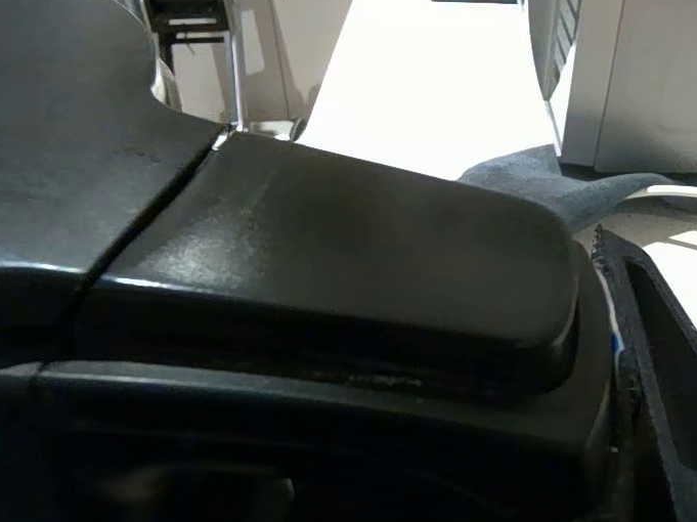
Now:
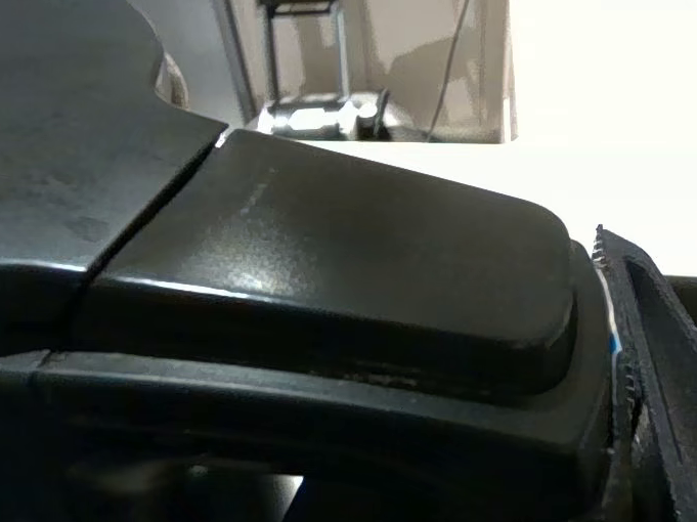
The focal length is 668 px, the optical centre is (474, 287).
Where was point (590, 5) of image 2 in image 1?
[418, 27]
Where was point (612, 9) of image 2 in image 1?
[437, 31]
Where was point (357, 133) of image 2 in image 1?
hidden
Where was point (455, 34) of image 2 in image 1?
hidden
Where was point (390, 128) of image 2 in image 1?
hidden
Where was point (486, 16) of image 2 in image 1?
hidden
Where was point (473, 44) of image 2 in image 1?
hidden
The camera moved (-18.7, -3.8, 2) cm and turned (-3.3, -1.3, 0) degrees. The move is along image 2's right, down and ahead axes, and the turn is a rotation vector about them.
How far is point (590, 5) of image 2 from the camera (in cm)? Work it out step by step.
In image 1: (418, 27)
Lens distortion: small
Without the rotation = (418, 27) rotated by (3.3, 1.3, 0) degrees = (432, -18)
Shift in x = 432 - 590 = -158 px
Pixels from centre = 432 - 474 = -42 px
Depth = (focal length × move right - pixels from centre × move ahead) / shift = (668 × (-18.7) - (-42) × 2) / (-158) = (-12491.6 - (-84)) / (-158) = -12407.6 / (-158) = 78.5 cm
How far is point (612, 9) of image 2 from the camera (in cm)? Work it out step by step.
In image 1: (437, 31)
Lens distortion: small
Without the rotation = (437, 31) rotated by (3.3, 1.3, 0) degrees = (451, -14)
Shift in x = 451 - 612 = -161 px
Pixels from centre = 451 - 474 = -23 px
Depth = (focal length × move right - pixels from centre × move ahead) / shift = (668 × (-18.7) - (-23) × 2) / (-161) = (-12491.6 - (-46)) / (-161) = -12445.6 / (-161) = 77.3 cm
